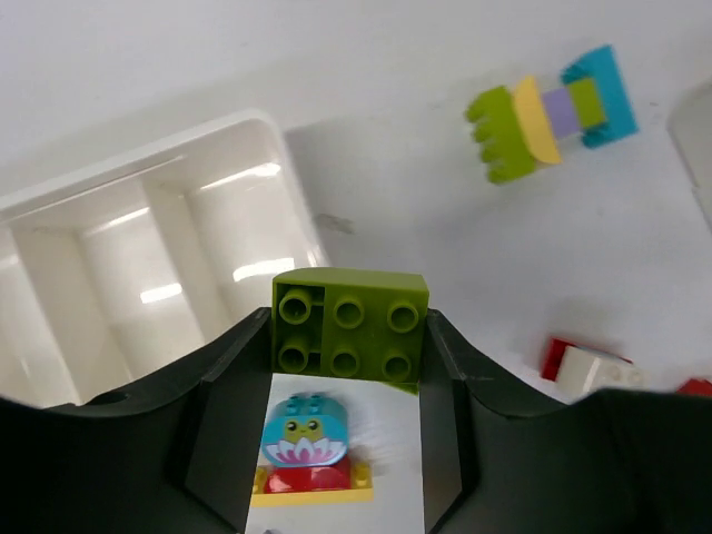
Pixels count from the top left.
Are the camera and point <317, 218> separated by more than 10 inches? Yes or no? yes
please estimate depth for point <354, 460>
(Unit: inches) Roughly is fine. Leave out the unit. 14
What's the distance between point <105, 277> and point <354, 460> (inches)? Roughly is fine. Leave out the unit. 9
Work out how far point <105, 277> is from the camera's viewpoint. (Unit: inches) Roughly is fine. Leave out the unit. 13
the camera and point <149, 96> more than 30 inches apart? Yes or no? no
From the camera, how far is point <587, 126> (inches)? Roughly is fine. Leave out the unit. 12
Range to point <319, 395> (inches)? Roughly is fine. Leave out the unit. 13
